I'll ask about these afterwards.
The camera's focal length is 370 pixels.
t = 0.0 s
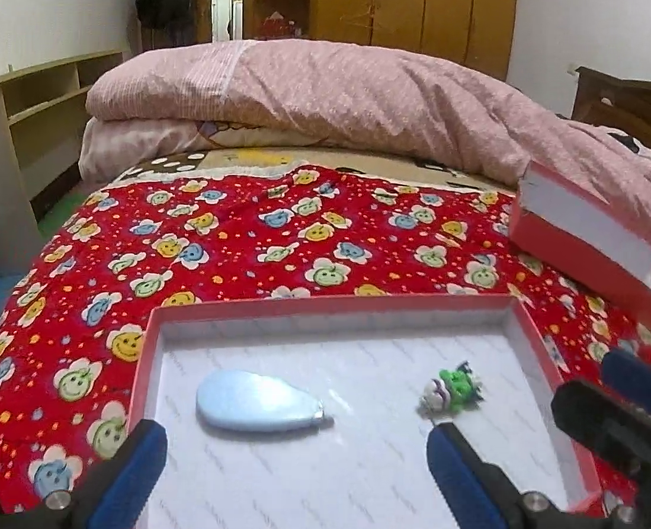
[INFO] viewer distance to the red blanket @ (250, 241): 37 cm
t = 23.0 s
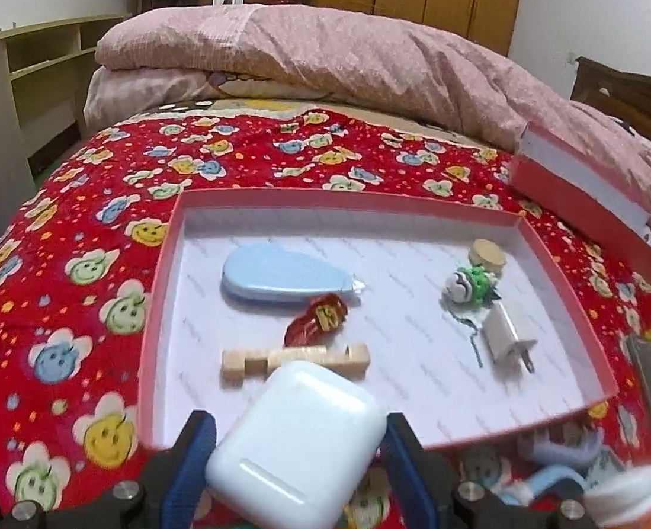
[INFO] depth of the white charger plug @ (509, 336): 19 cm
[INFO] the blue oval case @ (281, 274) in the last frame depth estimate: 21 cm
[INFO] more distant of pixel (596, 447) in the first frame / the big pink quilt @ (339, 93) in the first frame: the big pink quilt @ (339, 93) in the first frame
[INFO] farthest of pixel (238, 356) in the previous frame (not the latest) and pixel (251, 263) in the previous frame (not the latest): pixel (251, 263) in the previous frame (not the latest)
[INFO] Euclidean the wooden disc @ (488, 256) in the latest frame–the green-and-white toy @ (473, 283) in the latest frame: 5 cm
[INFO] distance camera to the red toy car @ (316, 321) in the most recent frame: 19 cm
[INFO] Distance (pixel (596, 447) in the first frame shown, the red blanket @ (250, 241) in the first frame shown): 34 cm
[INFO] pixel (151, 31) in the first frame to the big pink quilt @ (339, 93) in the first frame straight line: 279 cm
